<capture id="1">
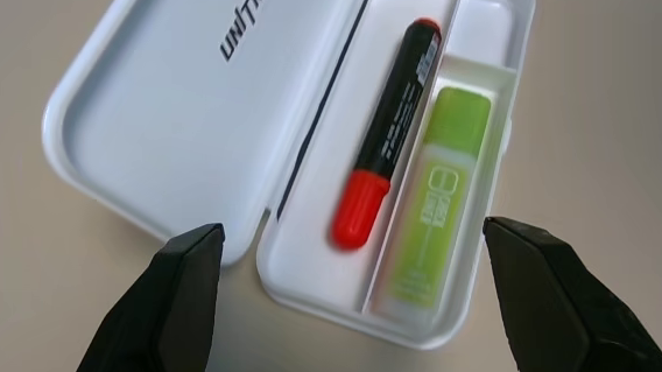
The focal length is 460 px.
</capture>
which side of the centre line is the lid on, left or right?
Left
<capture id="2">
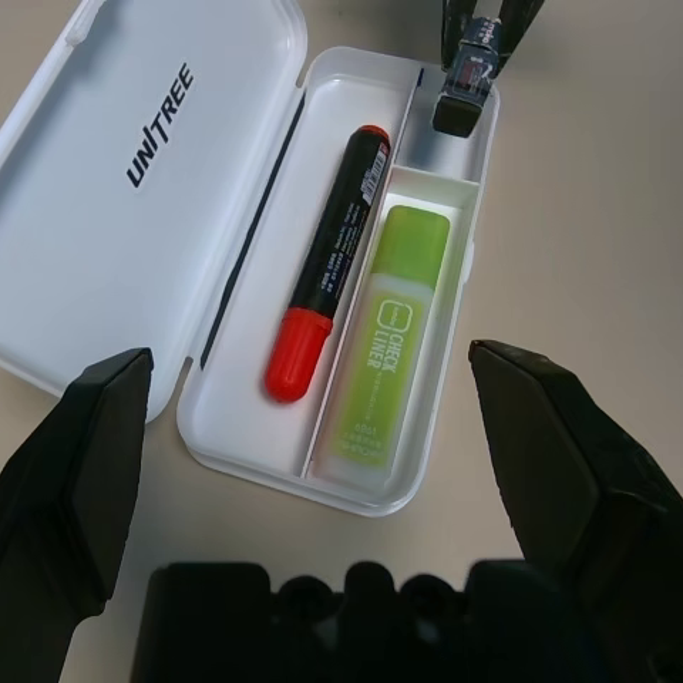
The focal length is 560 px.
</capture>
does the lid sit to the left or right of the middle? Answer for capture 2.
Left
